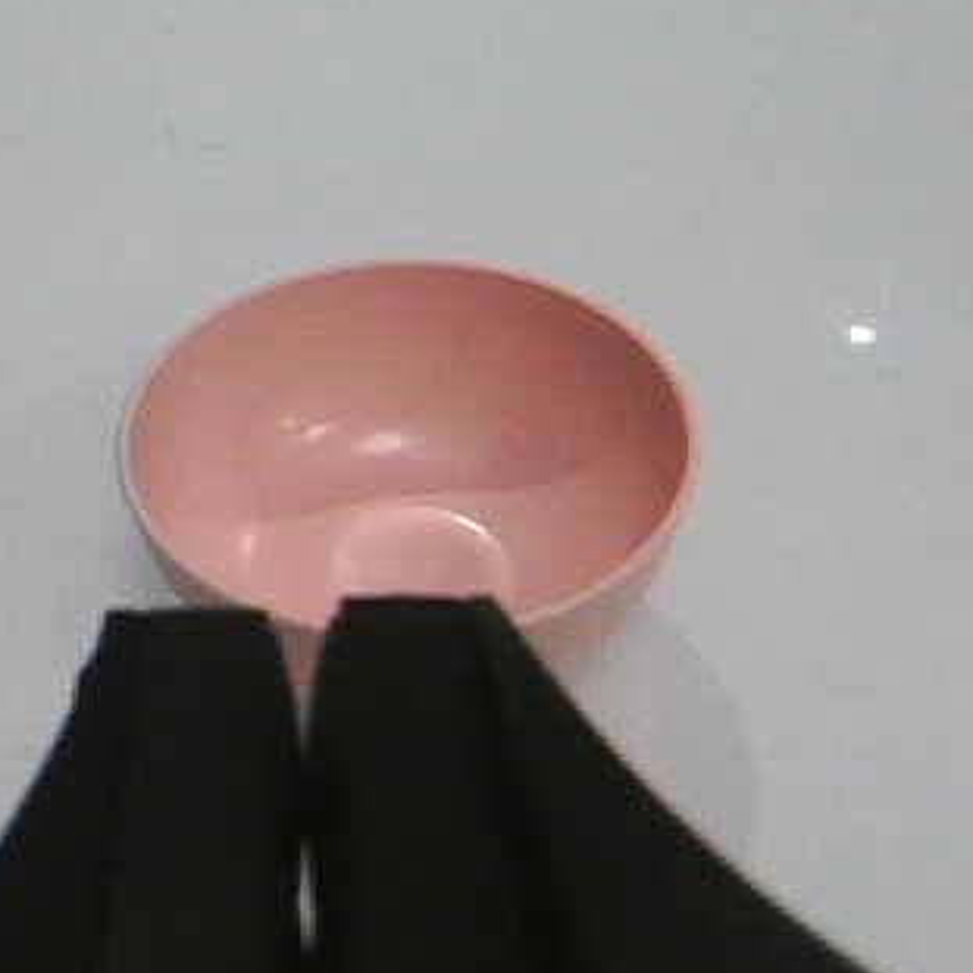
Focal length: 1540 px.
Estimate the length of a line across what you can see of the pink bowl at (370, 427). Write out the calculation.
Actual span ~ 12.9 cm
Edges: (124, 480), (696, 453)
Span in pixels = sqrt((696 - 124)**2 + (480 - 453)**2) = 573 px
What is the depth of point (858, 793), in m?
0.338
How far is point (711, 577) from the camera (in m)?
0.392
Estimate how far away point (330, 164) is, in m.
0.572
